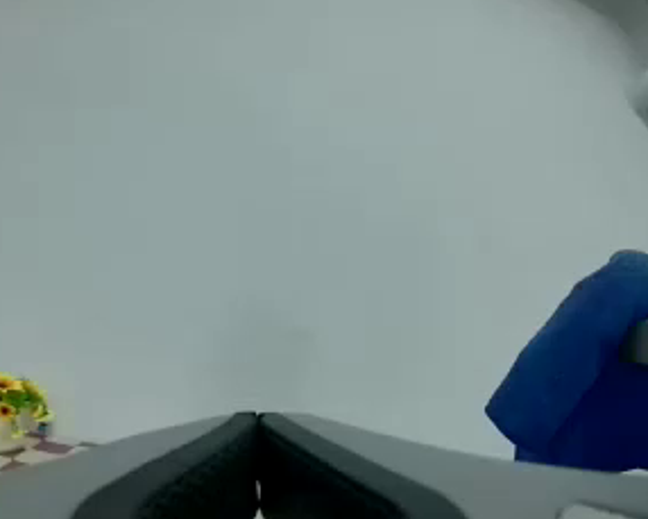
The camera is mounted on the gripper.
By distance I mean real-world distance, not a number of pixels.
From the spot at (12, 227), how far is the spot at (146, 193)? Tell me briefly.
About 39.3 cm, straight-line.

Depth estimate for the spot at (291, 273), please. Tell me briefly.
Close to 80.0 cm.

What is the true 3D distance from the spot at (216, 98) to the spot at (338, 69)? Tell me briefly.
Looks like 37.4 cm.

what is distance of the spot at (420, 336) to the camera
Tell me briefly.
Roughly 83.4 cm from the viewpoint.

